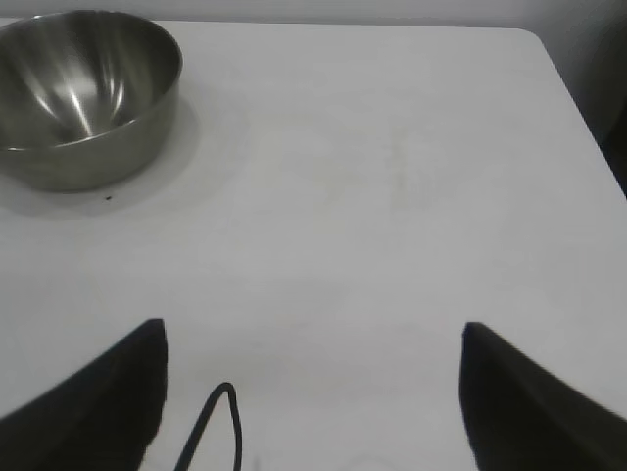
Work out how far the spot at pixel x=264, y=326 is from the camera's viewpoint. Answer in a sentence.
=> The spot at pixel x=264, y=326 lies at roughly 14.8 inches from the camera.
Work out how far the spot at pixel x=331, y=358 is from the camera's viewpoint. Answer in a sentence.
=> The spot at pixel x=331, y=358 lies at roughly 14.1 inches from the camera.
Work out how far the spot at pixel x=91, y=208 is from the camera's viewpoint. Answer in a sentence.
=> The spot at pixel x=91, y=208 lies at roughly 17.8 inches from the camera.
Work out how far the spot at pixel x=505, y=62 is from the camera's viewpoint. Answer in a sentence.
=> The spot at pixel x=505, y=62 lies at roughly 24.2 inches from the camera.
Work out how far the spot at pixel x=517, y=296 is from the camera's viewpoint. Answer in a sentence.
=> The spot at pixel x=517, y=296 lies at roughly 15.5 inches from the camera.
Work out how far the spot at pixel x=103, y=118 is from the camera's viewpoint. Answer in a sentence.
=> The spot at pixel x=103, y=118 lies at roughly 20.9 inches from the camera.
